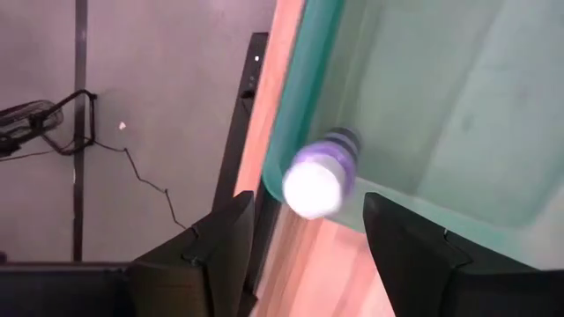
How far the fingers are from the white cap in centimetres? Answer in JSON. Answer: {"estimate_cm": 2}
